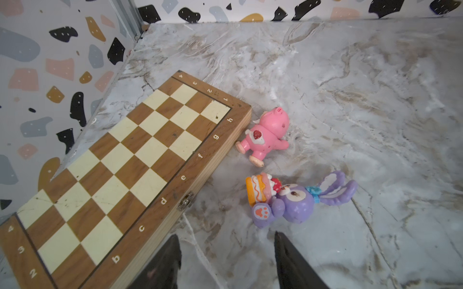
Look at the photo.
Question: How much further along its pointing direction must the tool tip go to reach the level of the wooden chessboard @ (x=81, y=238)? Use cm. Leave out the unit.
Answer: 2.7

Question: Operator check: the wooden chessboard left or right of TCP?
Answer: left

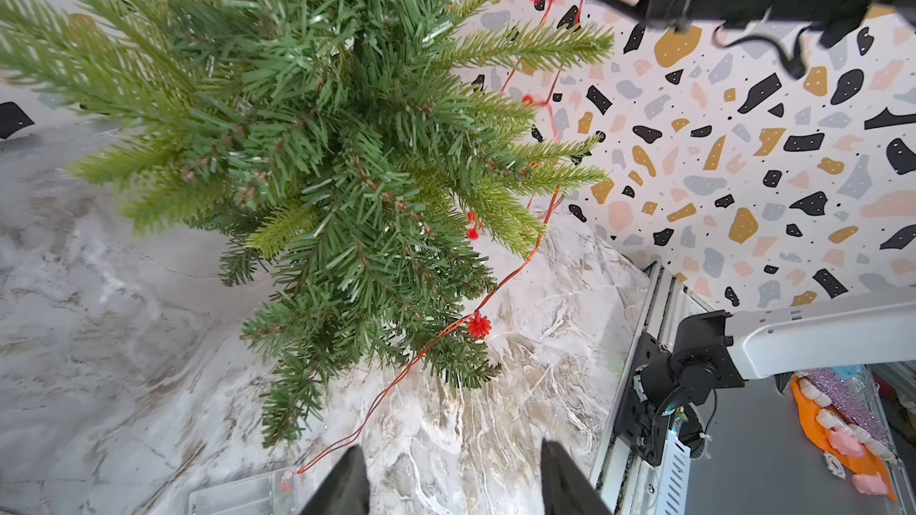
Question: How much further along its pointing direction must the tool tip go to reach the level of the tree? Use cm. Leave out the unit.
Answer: 10.9

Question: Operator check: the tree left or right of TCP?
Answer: left

